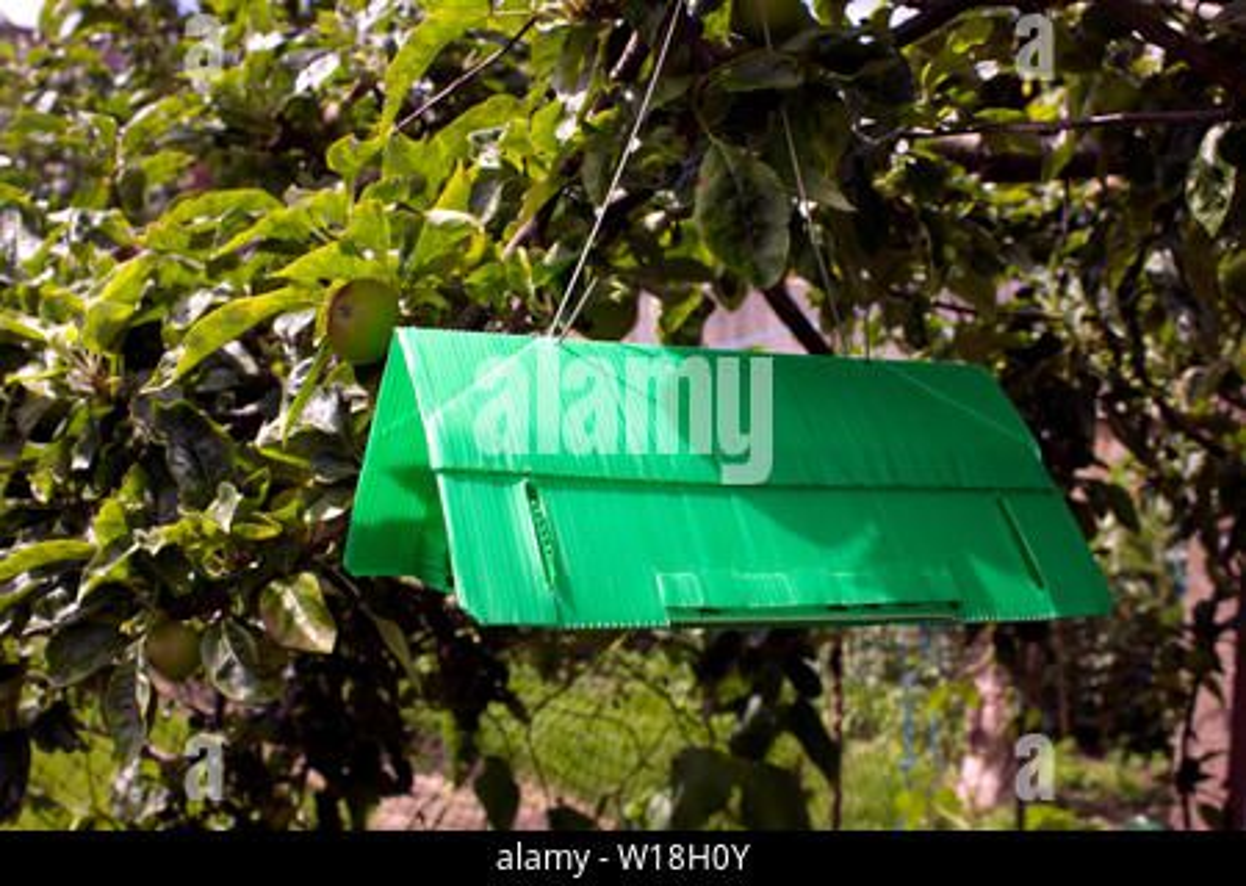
[INFO] the green plastic trap @ (707, 491) vs the twig @ (1084, 123) nearer camera: green plastic trap
[INFO] the green plastic trap @ (707, 491) longest visible dimension (centimeters): 30
[INFO] the green apple @ (364, 319) width estimate (centimeters): 4
[INFO] Euclidean the green apple @ (364, 319)–the green plastic trap @ (707, 491) (centimeters): 19
